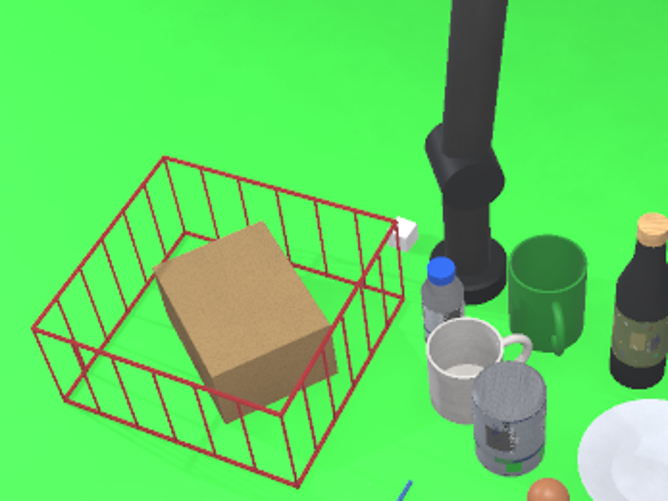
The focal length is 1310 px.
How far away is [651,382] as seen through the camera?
1.414m

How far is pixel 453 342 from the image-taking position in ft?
4.687

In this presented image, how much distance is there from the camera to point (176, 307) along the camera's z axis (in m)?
1.449

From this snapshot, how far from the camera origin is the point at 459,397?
1.378 metres

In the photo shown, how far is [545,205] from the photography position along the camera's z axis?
1616mm

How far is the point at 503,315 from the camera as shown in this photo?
150.8 centimetres

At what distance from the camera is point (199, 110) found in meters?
1.801

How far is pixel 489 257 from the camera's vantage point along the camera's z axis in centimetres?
150.9

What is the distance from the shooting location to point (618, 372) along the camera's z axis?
4.645 feet
